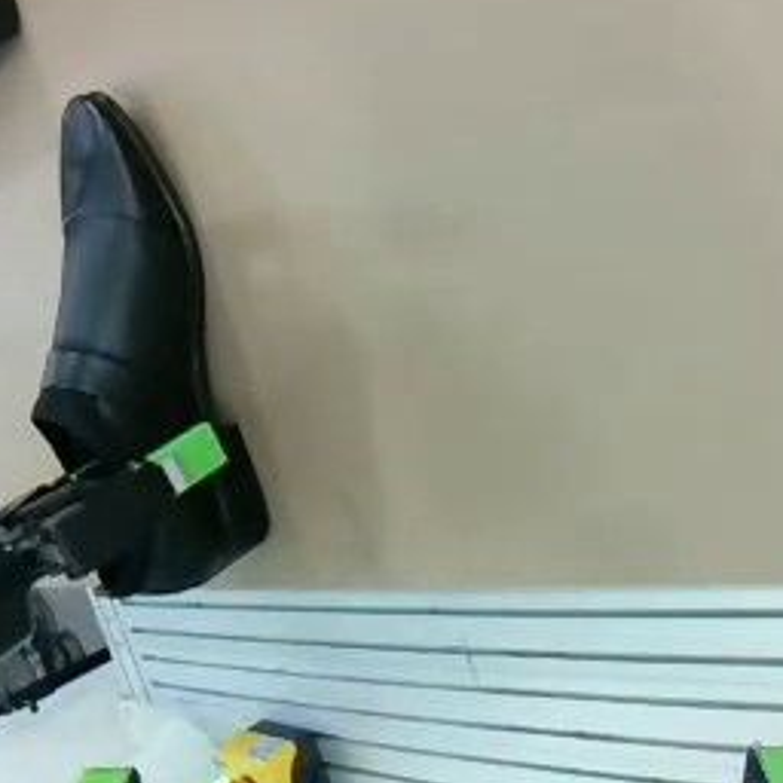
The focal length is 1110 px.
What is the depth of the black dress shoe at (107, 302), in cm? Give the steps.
True span ~ 26.2 cm
Edge pixels: (61, 127), (183, 588)
Span in pixels = sqrt((183 - 61)**2 + (588 - 127)**2) = 477 px
Distance = focal length * true span / span in pixels = 1110 * 26.2 / 477 = 61.0 cm
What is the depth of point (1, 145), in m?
0.677
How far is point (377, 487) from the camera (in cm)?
55.2
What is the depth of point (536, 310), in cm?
45.0
